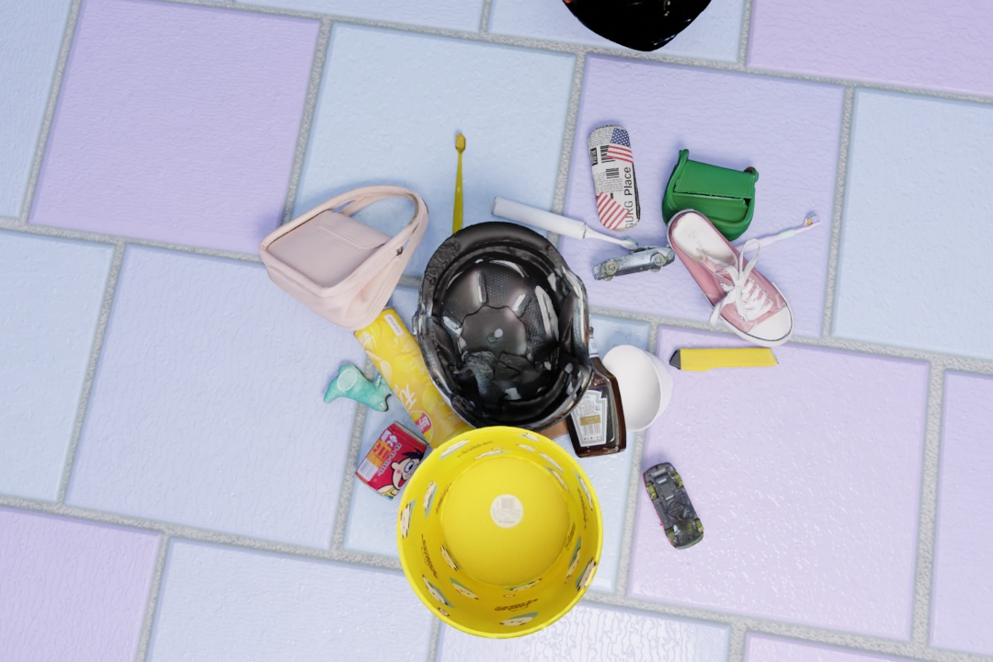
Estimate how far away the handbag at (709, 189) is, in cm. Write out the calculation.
Edges: (665, 187), (754, 211)
True span ≈ 13.2 cm
Apparent span = √((754 − 665)² + (211 − 187)²) = 92 px
Focal length ≈ 840 px
Distance from the camera = focal length × true span ÷ apparent span = 840 × 13.2 ÷ 92 = 120.5 cm
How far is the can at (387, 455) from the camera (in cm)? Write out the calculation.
Edges: (412, 432), (372, 489)
True span ≈ 9.6 cm
Apparent span = √((412 − 372)² + (489 − 432)²) = 70 px
Distance from the camera = focal length × true span ÷ apparent span = 840 × 9.6 ÷ 70 = 115.2 cm
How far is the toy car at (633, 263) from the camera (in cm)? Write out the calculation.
Edges: (592, 271), (675, 254)
True span ≈ 12.1 cm
Apparent span = √((675 − 592)² + (271 − 254)²) = 85 px
Distance from the camera = focal length × true span ÷ apparent span = 840 × 12.1 ÷ 85 = 119.6 cm
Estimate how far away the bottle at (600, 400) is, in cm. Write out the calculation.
Edges: (591, 356), (608, 454)
True span ≈ 13.7 cm
Apparent span = √((608 − 591)² + (454 − 356)²) = 99 px
Distance from the camera = focal length × true span ÷ apparent span = 840 × 13.7 ÷ 99 = 116.2 cm
